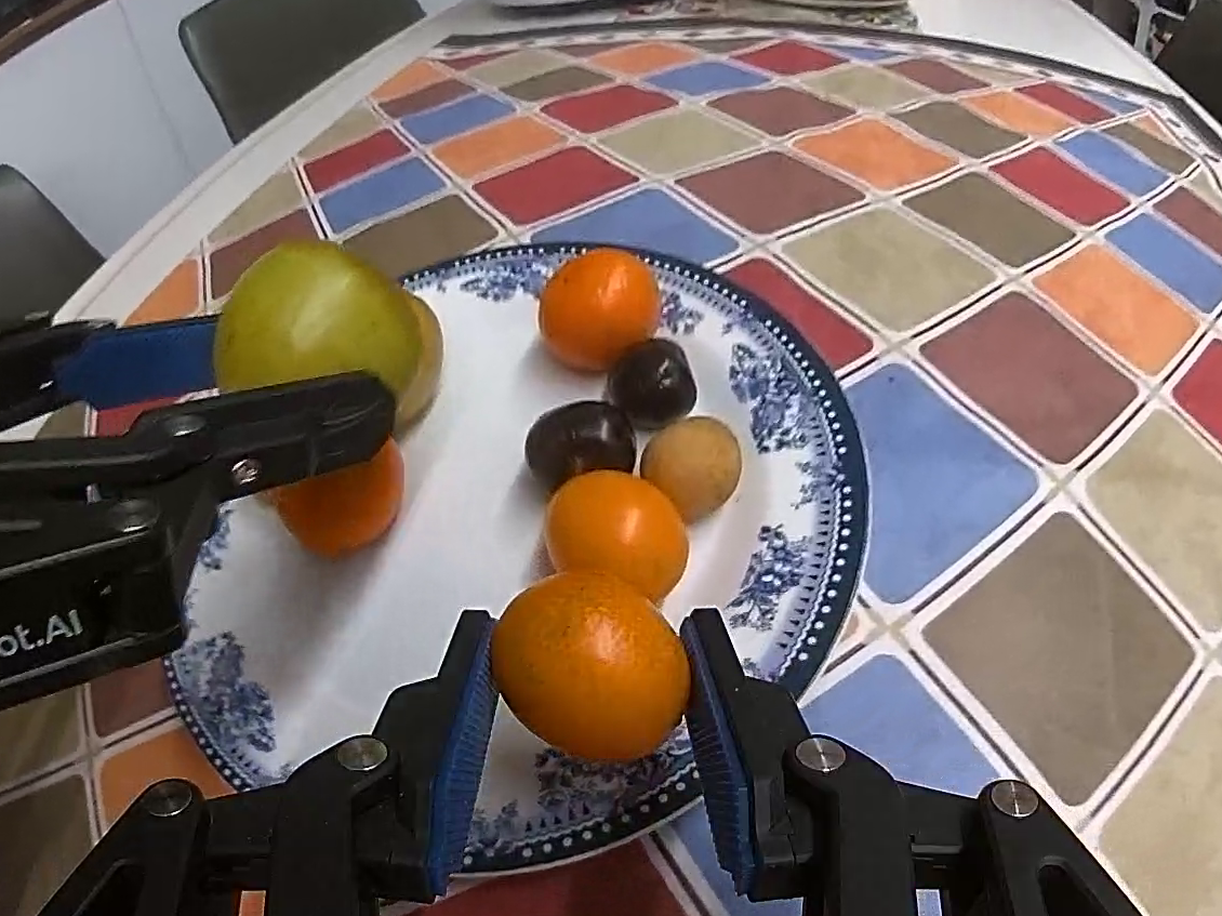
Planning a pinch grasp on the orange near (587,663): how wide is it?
33 mm
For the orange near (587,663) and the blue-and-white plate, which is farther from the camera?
the blue-and-white plate
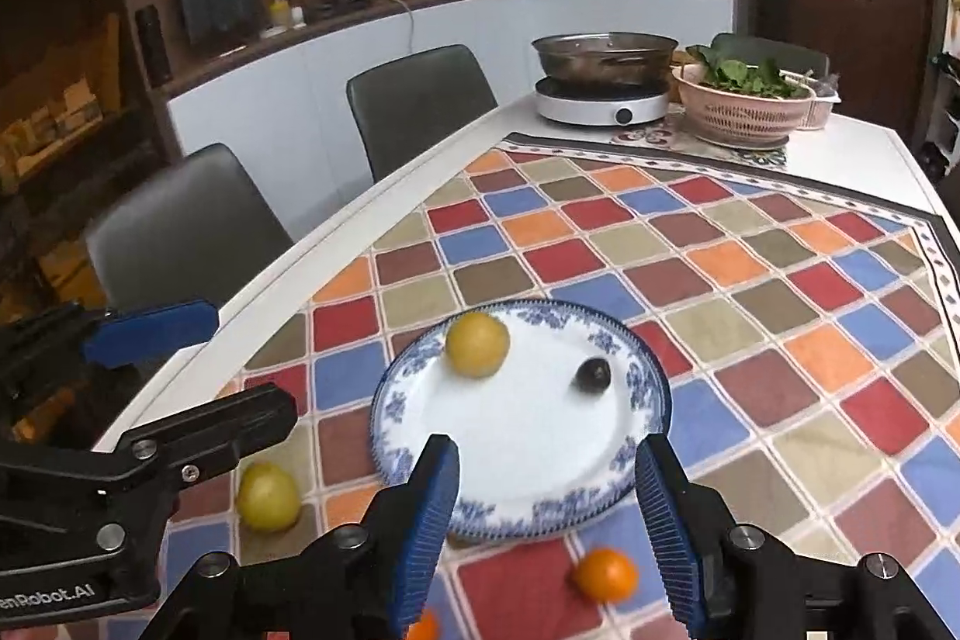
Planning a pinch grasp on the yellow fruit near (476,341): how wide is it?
47 mm
